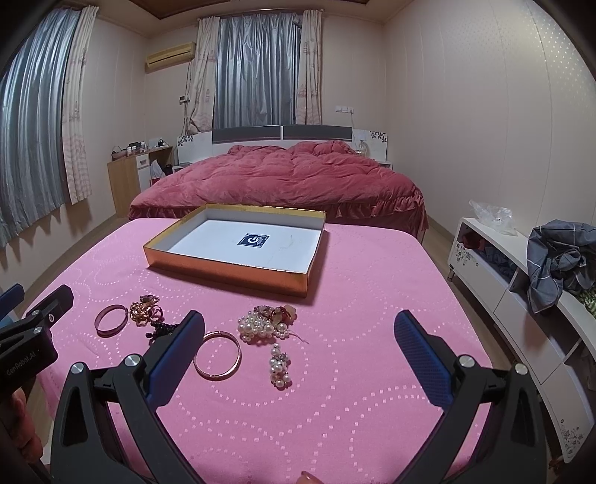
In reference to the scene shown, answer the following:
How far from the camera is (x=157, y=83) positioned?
1.967 meters

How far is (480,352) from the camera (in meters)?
0.170

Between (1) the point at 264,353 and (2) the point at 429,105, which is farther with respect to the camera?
(2) the point at 429,105

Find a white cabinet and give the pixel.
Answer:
(522,298)

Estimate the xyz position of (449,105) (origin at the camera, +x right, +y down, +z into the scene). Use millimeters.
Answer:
(1133, -1078, 1167)

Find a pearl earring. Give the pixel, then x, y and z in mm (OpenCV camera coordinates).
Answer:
[279, 367], at (-14, 97, 172)

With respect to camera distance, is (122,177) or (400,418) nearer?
(400,418)

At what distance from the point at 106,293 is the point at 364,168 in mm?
1313

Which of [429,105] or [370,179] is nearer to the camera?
[370,179]

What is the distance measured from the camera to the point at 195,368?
0.568 feet

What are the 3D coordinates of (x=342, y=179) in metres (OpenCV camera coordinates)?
(0.215, -0.338, 1.043)

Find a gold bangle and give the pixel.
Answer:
(218,355)

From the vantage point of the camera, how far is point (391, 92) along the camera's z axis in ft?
6.664

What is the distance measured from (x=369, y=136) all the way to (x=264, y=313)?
2726 mm

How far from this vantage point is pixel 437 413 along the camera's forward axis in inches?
4.92

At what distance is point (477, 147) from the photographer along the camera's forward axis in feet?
3.291

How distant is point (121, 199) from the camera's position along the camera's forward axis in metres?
1.945

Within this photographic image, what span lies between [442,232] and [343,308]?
1.708m

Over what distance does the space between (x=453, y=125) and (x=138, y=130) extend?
3.382m

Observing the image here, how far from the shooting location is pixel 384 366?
177mm
